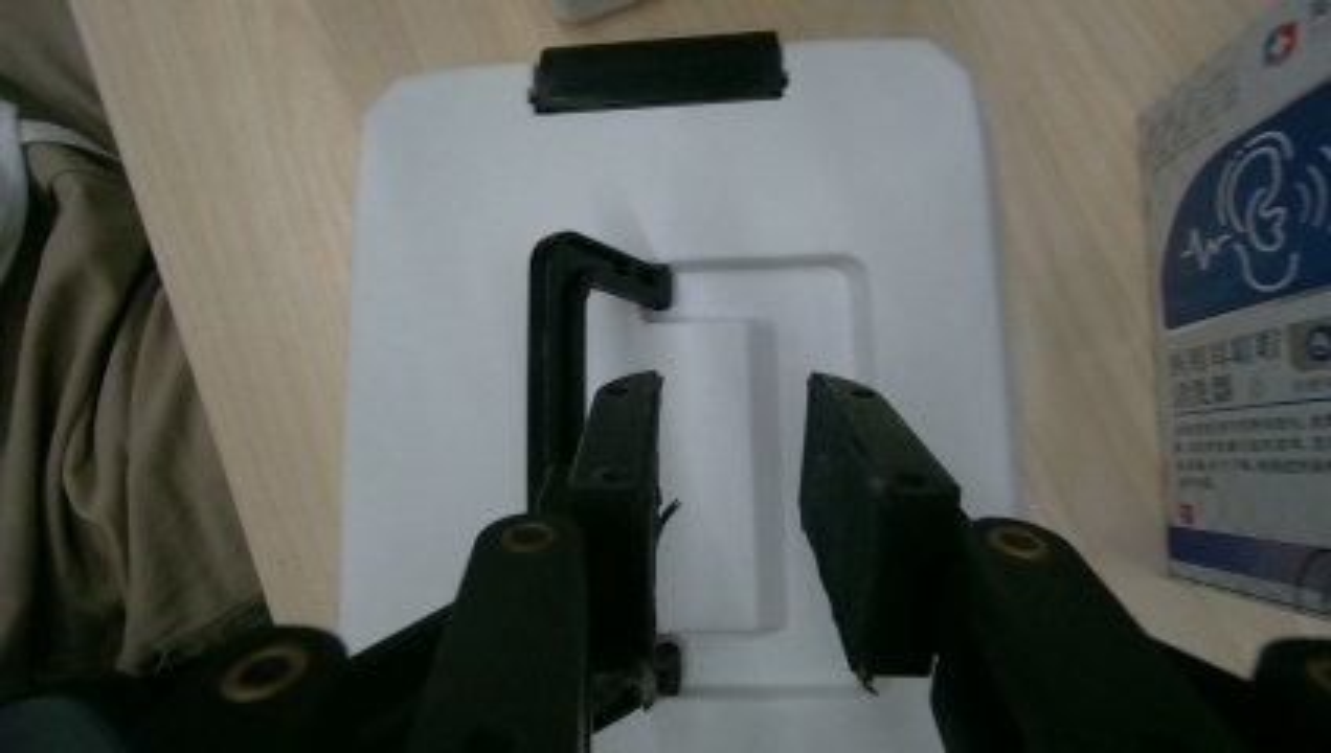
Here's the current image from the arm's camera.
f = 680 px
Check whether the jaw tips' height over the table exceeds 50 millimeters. Yes
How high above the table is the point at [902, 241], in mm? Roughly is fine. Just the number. 28
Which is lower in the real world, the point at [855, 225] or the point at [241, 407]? point at [241, 407]
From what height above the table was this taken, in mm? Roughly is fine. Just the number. 203
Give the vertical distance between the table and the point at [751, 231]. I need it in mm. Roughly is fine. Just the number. 27
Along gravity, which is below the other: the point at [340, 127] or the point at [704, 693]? point at [340, 127]
